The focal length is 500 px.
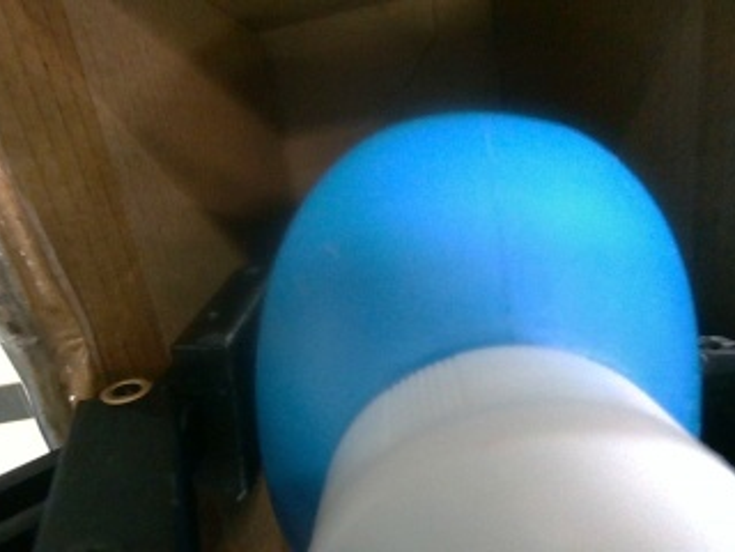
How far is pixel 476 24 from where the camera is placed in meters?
0.194

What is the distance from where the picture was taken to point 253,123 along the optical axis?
167 millimetres

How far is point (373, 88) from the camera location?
0.202 meters

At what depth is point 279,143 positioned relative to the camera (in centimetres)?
19.8

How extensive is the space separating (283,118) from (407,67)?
0.177ft

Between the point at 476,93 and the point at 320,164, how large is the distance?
0.230 ft

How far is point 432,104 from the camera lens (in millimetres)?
202

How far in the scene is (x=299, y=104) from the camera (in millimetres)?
204

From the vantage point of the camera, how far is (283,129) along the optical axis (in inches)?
8.06

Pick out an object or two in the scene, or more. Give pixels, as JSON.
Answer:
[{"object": "carton", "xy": [72, 173]}, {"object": "blue bottle", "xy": [485, 286]}, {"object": "white cap", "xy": [543, 458]}]

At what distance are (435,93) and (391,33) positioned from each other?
29 millimetres

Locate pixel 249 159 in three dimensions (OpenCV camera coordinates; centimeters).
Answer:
(-3.6, -3.5, 15.2)

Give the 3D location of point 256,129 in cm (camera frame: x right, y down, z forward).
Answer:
(-3.7, -4.9, 16.8)

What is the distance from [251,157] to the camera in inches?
6.13
